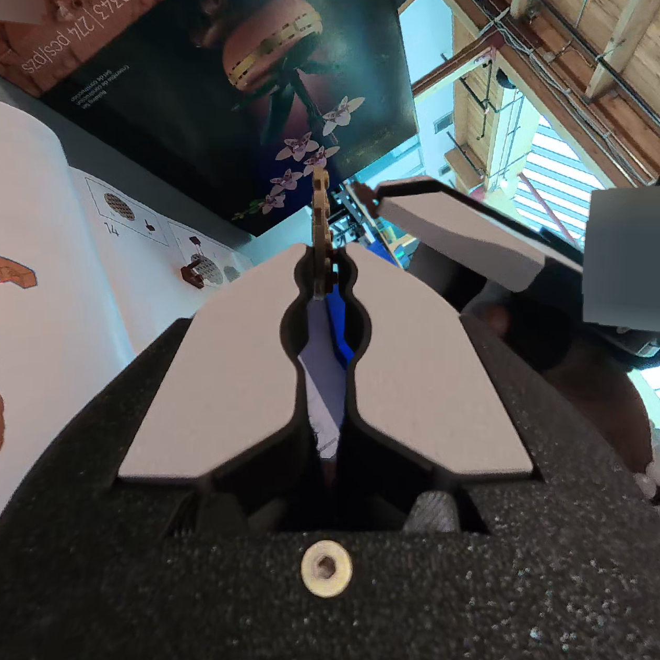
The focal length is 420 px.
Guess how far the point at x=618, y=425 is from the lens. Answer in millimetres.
~178 mm.

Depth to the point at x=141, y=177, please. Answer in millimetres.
~255 mm.

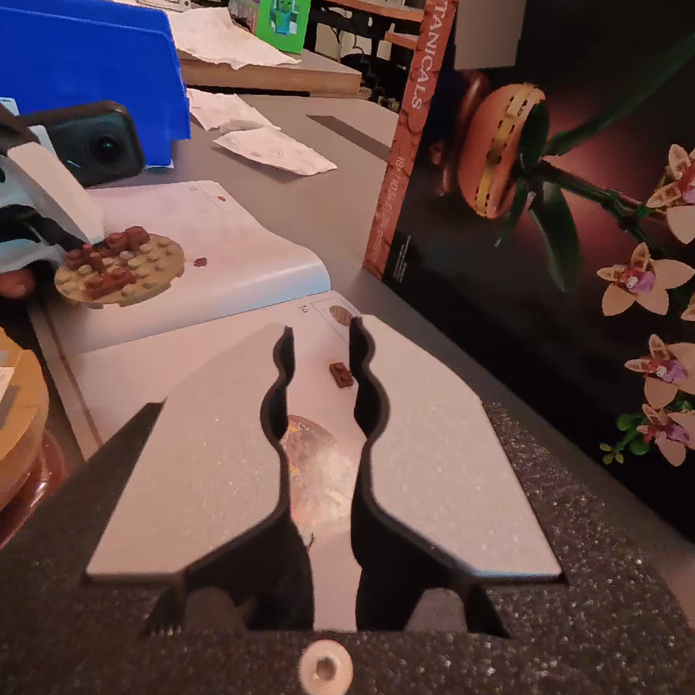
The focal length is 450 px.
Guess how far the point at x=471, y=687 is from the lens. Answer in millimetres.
~47 mm.

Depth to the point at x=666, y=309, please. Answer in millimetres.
~194 mm.

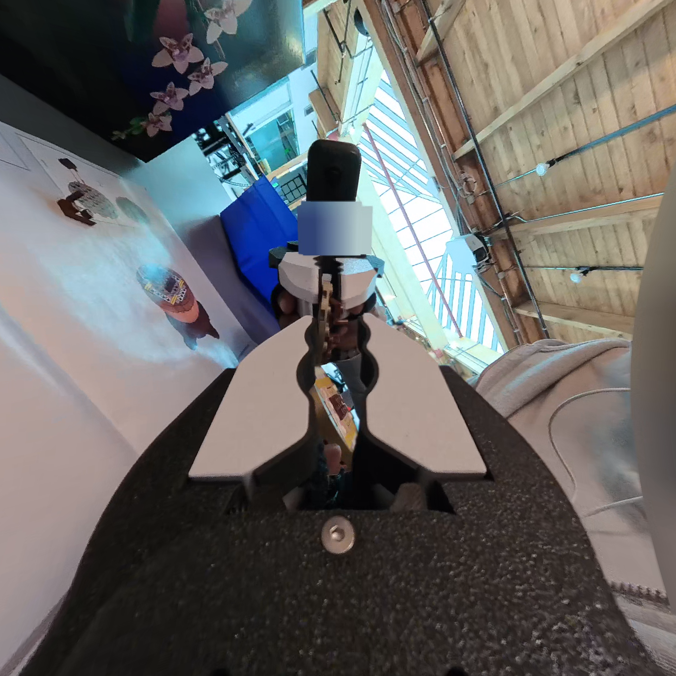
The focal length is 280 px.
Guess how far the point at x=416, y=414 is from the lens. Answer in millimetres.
~77 mm.

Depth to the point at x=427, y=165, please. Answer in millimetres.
~4095 mm.

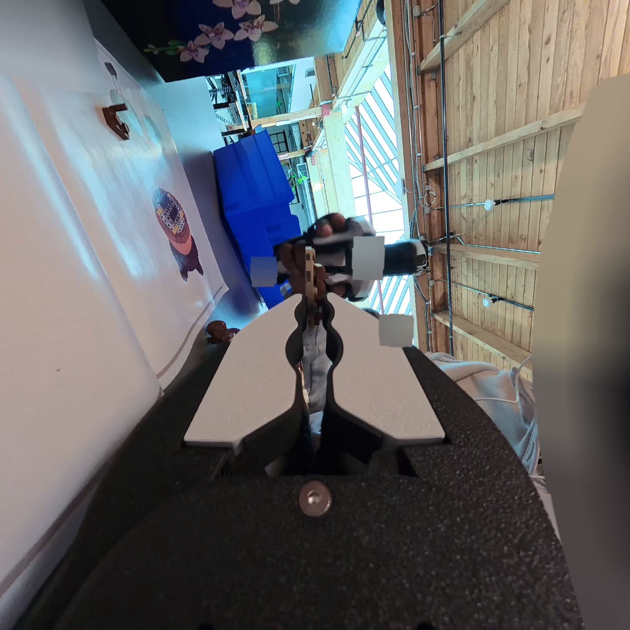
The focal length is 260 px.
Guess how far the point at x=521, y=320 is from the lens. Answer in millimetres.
~3299 mm.

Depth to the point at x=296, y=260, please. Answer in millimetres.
~279 mm.

